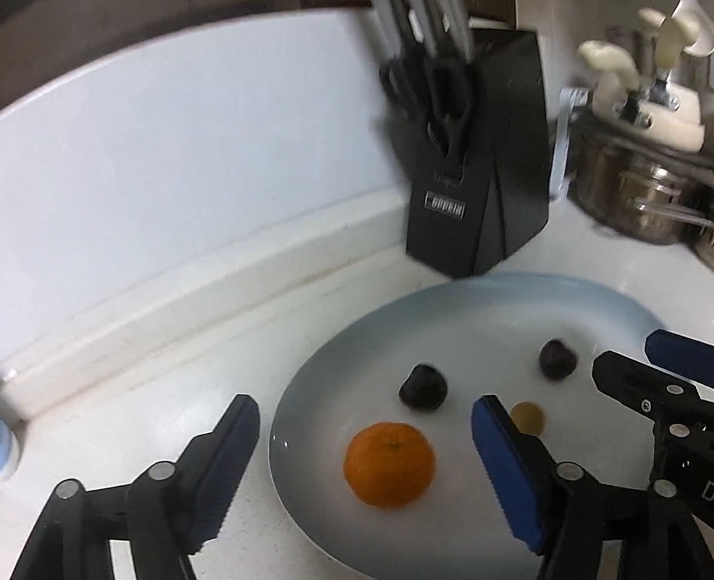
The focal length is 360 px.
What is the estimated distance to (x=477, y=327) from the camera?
0.269 m

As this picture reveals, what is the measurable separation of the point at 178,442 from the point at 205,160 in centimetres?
21.2

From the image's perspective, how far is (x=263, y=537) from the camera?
161 mm

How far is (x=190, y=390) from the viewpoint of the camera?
0.829ft

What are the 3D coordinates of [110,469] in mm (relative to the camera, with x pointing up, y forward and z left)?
(-128, 192, 182)

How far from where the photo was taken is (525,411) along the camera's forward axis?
0.187 metres

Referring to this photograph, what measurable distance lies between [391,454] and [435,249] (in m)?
0.217

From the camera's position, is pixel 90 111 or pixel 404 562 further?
pixel 90 111

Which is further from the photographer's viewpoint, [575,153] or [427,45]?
[575,153]

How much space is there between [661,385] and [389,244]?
0.309 metres

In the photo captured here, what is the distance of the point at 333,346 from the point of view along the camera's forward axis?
0.244 meters

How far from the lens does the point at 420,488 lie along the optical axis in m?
0.159

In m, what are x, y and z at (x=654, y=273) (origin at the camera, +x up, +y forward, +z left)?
(0.025, 0.313, -0.347)

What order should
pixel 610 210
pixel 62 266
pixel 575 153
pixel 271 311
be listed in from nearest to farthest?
pixel 62 266, pixel 271 311, pixel 610 210, pixel 575 153

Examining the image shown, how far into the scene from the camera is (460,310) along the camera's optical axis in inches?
10.93

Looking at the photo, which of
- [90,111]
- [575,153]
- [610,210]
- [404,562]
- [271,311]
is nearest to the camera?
[404,562]

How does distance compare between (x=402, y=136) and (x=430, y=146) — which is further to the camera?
(x=402, y=136)

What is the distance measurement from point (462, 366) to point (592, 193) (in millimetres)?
347

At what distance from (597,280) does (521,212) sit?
0.359ft

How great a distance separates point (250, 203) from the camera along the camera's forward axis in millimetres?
293

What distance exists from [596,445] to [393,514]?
136 millimetres

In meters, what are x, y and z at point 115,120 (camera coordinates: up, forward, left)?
(0.124, 0.194, 0.173)

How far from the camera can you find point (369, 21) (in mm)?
254
